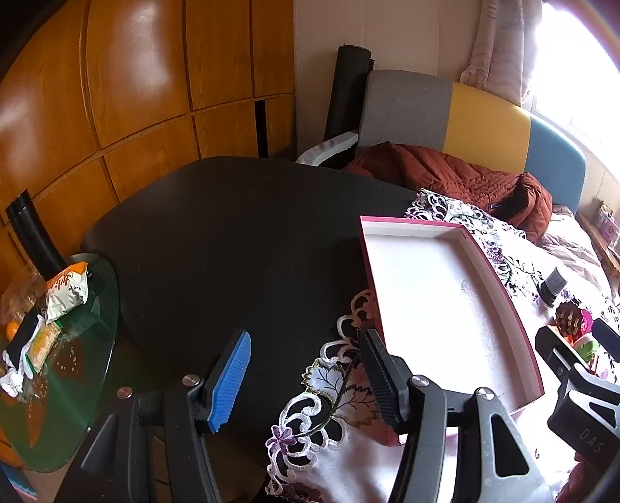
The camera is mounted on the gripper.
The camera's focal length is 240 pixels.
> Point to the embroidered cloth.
(x=329, y=410)
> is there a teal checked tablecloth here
No.
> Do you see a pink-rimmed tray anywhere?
Yes.
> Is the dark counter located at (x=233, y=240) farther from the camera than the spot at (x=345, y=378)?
Yes.
